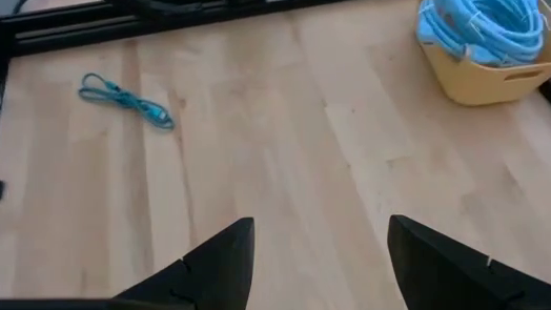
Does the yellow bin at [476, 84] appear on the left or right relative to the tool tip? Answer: right
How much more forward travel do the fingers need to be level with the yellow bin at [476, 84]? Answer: 13.0 inches
